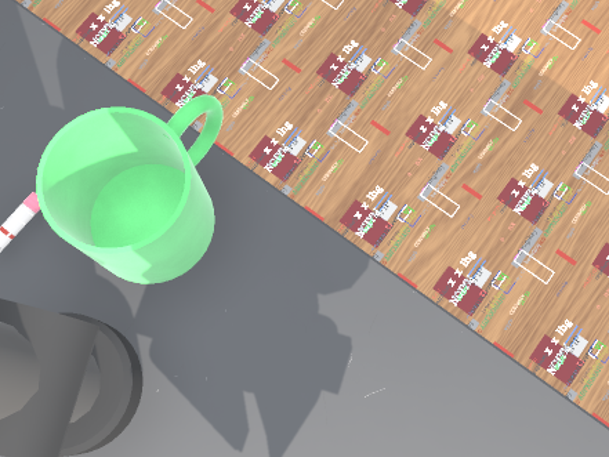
camera proximity pixel x=152, y=122 vs the battery at x=13, y=224:
Pixel x=152, y=122.
the mug at x=131, y=189 ↔ the battery at x=13, y=224 distance:
75 millimetres.
the mug at x=131, y=189 distance from lens:
528 millimetres.
depth to pixel x=73, y=152:
464 millimetres.
front-most of pixel x=111, y=380, pixel x=14, y=338:
Pixel x=14, y=338.
camera-to-pixel x=394, y=87 distance:
1262 millimetres.
pixel x=90, y=432 distance from viewpoint:
464 millimetres.
pixel x=173, y=140 distance from viewpoint:
442 millimetres.
